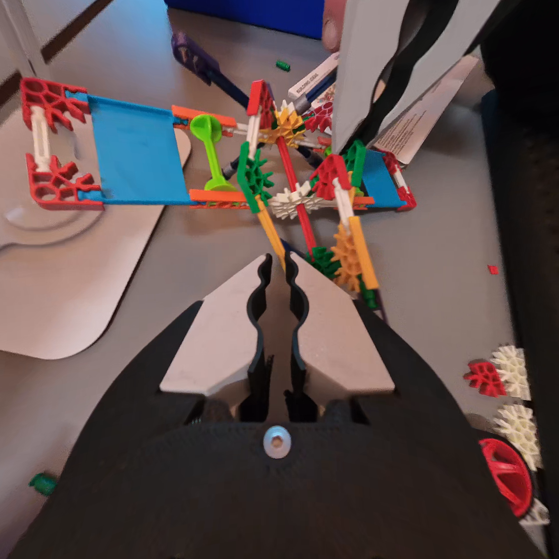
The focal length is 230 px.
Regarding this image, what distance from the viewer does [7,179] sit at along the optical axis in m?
0.195

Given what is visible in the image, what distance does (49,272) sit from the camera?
0.569 feet

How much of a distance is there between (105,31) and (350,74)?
0.366 meters

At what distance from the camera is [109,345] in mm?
162

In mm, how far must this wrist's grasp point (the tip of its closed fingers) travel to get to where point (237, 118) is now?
195

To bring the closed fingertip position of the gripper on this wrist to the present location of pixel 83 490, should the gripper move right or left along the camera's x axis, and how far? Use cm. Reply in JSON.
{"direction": "left", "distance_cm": 3.8}

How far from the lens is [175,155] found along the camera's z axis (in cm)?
13.3

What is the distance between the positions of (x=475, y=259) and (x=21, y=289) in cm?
36.9

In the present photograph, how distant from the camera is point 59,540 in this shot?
3.8 cm

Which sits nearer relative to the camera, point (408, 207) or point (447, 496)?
point (447, 496)

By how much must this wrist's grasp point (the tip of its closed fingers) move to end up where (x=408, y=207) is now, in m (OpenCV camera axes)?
(0.119, -0.051, 0.065)

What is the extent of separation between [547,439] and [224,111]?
0.387 m

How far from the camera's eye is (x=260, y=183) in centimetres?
14.0

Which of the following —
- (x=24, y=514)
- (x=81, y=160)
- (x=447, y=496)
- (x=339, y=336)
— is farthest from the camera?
(x=81, y=160)

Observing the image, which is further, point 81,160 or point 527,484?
point 81,160

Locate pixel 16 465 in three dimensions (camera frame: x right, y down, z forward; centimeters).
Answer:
(-15.1, 10.7, 13.5)

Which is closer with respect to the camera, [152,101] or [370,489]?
[370,489]

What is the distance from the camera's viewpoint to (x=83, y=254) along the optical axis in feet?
0.593

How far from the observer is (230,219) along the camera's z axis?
0.681 feet

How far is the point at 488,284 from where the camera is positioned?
20.8 cm

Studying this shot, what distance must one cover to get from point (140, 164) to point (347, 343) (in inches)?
5.27

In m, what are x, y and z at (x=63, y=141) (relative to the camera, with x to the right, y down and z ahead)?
(-0.195, -0.124, 0.211)

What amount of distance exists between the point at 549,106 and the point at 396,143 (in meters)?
0.156

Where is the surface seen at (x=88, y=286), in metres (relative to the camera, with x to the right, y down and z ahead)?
(-0.141, 0.005, 0.173)

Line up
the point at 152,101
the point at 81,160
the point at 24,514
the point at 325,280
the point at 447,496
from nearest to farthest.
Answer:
the point at 447,496, the point at 325,280, the point at 24,514, the point at 81,160, the point at 152,101

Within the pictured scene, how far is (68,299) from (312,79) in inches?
12.37

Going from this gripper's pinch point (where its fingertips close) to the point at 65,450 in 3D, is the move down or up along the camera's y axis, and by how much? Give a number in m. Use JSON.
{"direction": "down", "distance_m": 0.117}
